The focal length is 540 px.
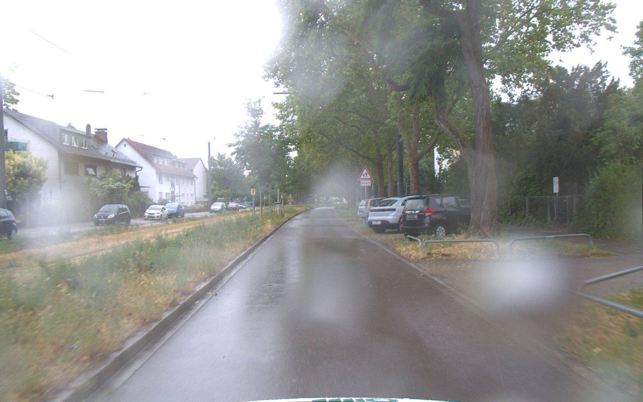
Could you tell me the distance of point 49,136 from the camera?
176 ft

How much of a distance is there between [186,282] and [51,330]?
319 centimetres

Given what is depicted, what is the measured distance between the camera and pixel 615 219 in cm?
1652

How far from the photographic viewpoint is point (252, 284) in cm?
1007

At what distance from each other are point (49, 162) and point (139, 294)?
167 ft

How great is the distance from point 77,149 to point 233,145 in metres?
32.3

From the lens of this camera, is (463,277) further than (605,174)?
No

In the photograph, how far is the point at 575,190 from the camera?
22.0m

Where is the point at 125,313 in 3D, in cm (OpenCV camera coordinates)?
(-253, 138, 679)

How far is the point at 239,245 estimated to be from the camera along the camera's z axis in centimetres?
1580

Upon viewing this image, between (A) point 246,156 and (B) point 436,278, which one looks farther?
(A) point 246,156

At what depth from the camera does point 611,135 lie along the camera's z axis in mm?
18363

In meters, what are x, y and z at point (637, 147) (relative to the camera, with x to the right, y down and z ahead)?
(10.38, -1.61, 18.04)

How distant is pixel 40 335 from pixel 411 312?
15.1ft

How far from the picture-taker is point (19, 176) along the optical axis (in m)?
41.1

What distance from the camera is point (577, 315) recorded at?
625cm

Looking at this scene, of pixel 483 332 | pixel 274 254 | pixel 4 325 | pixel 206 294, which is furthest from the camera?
pixel 274 254

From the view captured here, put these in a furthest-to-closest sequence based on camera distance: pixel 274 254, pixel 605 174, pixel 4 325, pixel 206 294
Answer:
1. pixel 605 174
2. pixel 274 254
3. pixel 206 294
4. pixel 4 325

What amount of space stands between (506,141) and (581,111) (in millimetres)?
6877

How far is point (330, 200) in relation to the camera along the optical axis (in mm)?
30810

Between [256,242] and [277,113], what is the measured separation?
98.1ft

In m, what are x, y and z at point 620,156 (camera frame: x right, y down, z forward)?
(10.85, -1.45, 19.96)
